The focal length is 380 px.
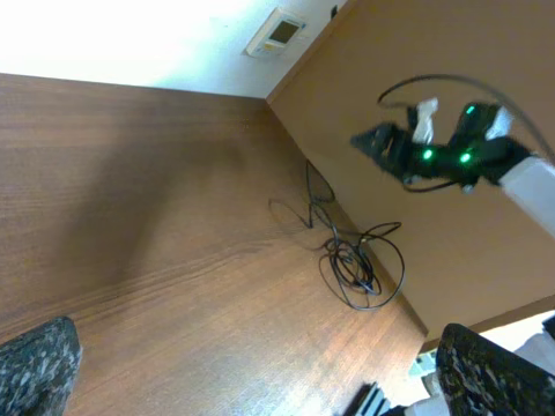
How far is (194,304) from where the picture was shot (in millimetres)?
561

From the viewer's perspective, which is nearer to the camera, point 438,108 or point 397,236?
point 438,108

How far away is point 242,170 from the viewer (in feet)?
2.781

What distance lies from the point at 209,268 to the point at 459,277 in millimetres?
648

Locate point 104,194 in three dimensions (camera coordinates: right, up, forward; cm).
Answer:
(-26.5, 2.0, 56.5)

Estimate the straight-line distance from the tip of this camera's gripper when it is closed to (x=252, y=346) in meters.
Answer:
0.528

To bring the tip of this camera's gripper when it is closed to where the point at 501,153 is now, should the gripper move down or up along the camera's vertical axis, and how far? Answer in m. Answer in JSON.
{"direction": "up", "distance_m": 0.109}

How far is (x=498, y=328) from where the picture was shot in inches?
34.89

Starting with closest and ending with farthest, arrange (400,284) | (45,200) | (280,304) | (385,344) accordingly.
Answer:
(45,200), (280,304), (385,344), (400,284)

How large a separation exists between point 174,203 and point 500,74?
73.5 centimetres

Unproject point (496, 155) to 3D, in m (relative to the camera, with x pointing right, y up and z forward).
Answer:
(0.301, 0.072, 0.523)

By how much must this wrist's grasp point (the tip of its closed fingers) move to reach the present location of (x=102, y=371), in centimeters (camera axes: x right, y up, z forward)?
(-19.9, -15.6, 33.0)

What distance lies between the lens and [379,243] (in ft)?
3.405

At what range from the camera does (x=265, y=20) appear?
2.720 ft

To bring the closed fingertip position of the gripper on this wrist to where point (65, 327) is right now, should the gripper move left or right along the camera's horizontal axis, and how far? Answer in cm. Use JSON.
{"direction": "left", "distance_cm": 4.6}

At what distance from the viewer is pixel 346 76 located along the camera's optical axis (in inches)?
39.83

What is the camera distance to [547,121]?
784 millimetres

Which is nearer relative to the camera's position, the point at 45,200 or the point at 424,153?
the point at 45,200

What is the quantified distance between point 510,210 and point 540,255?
0.114 metres

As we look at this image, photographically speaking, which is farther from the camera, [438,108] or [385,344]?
[438,108]

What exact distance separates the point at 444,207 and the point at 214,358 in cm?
67.2

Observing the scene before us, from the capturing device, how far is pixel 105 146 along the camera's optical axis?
621 millimetres

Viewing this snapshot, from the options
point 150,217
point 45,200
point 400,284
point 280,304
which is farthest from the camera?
point 400,284

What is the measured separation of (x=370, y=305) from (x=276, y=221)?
0.301 m

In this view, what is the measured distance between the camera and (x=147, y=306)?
50.7 cm

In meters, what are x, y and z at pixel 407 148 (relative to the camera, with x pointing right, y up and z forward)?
(0.219, 0.100, 0.640)

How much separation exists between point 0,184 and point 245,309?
39.4 centimetres
